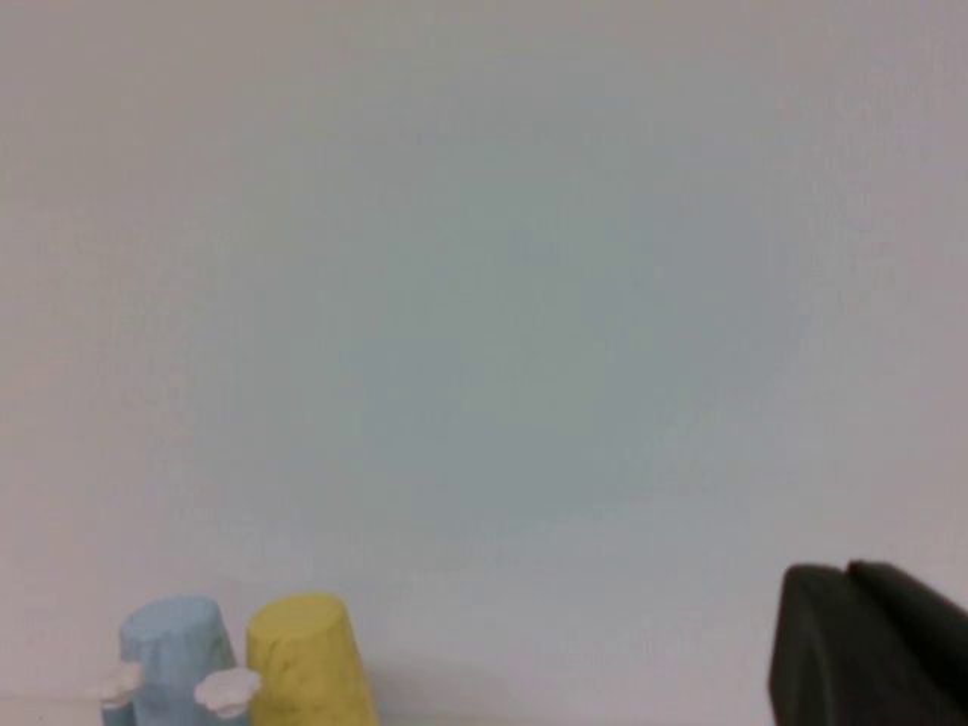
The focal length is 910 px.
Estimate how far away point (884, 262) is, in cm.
43.7
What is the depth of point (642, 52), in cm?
42.9
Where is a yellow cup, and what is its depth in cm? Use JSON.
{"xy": [300, 643], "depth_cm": 42.0}
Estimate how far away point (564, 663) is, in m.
0.55
